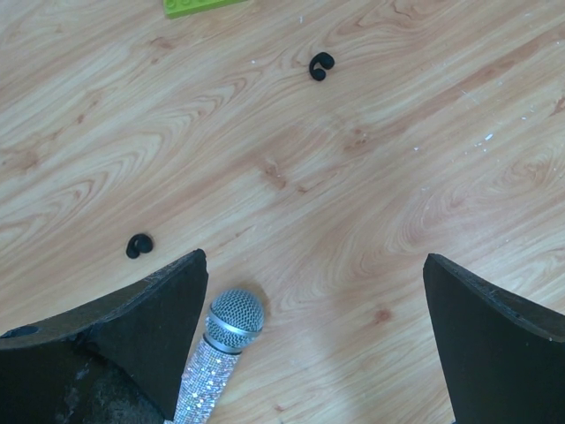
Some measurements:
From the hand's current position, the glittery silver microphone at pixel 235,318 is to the left.
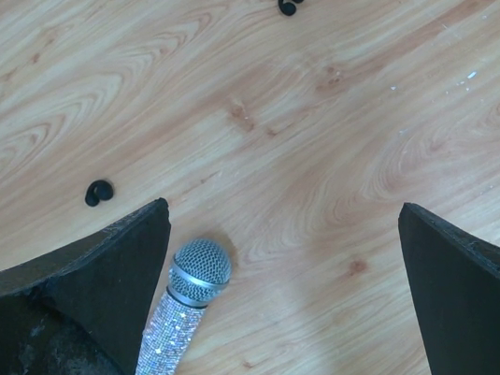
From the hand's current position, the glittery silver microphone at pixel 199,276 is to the left.
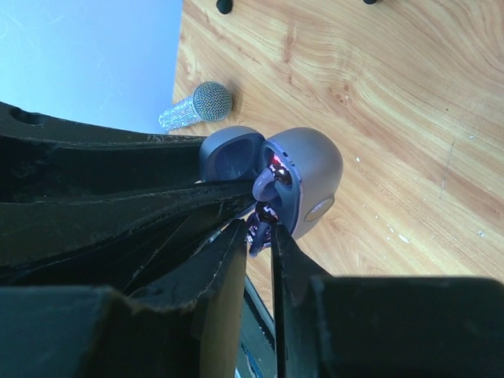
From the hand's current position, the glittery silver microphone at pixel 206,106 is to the left.
